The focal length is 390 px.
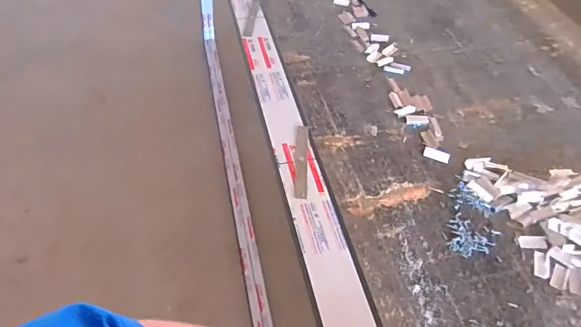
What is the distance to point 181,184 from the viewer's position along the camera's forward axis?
75.69 inches

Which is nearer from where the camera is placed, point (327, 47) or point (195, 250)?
point (327, 47)

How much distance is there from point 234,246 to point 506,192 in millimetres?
1048

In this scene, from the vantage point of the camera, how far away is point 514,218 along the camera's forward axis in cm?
108.7

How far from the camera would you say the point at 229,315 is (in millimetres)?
1496

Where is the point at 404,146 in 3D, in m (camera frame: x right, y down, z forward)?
(0.335, -0.053, 1.198)

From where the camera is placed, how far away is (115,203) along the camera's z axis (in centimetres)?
174.2

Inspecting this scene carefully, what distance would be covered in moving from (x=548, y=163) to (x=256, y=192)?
1.149 metres

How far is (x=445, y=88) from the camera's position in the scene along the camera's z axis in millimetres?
1378

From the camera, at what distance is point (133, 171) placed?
188.9 cm

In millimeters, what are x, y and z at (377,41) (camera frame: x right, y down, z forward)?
(326, -462, 1485)

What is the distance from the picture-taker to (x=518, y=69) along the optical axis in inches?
57.10

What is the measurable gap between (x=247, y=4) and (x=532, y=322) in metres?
0.989

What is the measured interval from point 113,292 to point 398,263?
1150 millimetres

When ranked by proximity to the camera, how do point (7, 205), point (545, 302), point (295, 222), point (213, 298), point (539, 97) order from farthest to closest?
point (7, 205), point (213, 298), point (539, 97), point (545, 302), point (295, 222)

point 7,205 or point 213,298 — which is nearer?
point 213,298

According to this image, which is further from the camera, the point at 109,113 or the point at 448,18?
the point at 109,113

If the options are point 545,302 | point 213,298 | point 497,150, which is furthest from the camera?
point 213,298

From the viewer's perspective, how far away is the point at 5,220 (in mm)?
2175

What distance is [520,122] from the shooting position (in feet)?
4.398

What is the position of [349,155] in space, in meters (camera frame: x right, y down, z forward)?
(0.170, -0.025, 1.173)

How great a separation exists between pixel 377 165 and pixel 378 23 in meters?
0.700

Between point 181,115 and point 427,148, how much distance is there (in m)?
1.491
